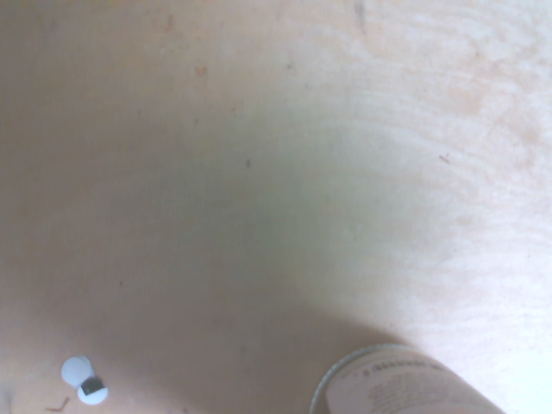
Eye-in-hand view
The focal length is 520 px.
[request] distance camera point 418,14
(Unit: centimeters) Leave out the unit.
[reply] 16.6
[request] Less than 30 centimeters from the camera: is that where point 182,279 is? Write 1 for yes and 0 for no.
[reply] 1
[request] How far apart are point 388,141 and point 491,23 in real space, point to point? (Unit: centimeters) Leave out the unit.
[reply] 5.0
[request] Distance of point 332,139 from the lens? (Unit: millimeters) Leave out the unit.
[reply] 168
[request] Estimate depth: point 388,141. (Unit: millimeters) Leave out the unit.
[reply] 169
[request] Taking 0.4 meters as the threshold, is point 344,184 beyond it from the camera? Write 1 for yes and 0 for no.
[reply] 0
